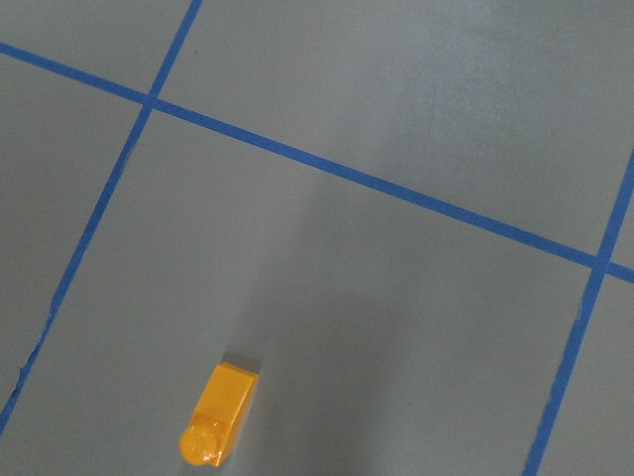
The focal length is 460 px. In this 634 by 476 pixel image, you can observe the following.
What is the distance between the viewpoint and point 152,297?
1.275 feet

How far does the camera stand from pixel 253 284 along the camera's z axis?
38.3 cm

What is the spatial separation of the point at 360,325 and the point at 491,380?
0.109 metres

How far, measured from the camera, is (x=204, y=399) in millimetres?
343

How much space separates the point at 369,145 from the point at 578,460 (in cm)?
29.2

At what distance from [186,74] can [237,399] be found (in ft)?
0.933

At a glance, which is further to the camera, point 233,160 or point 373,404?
point 233,160

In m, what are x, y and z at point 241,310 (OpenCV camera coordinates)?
(-0.064, 0.062, 0.380)

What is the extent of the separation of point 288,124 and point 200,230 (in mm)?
120

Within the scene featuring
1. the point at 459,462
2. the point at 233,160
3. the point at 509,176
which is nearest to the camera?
the point at 459,462

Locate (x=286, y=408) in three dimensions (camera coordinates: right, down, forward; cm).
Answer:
(-2.5, 13.7, 36.6)

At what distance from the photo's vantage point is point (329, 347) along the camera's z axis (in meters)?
0.369

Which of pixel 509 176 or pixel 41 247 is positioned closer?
pixel 509 176

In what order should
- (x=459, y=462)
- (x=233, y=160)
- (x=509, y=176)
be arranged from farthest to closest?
1. (x=233, y=160)
2. (x=509, y=176)
3. (x=459, y=462)

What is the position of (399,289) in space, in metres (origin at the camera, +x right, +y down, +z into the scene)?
(0.066, 0.042, 0.370)

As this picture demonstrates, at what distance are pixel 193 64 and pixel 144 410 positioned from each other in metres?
0.303

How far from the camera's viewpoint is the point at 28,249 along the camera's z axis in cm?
40.6

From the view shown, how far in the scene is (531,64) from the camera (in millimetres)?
387

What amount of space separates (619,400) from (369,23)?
36.7 centimetres

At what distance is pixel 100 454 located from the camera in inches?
14.71

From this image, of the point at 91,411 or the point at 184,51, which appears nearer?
the point at 91,411

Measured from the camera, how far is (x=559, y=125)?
0.377 metres

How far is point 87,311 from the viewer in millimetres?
392
